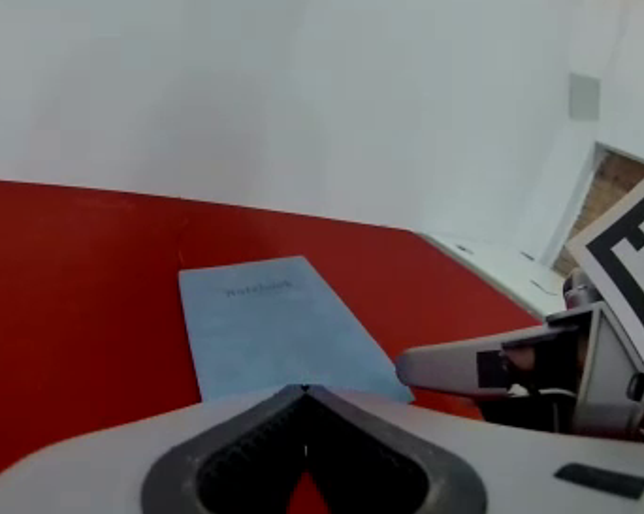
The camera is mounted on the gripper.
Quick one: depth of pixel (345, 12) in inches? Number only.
17.6
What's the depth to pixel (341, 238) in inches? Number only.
22.5
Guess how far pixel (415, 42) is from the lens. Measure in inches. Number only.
21.5
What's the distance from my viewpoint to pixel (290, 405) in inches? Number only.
3.6
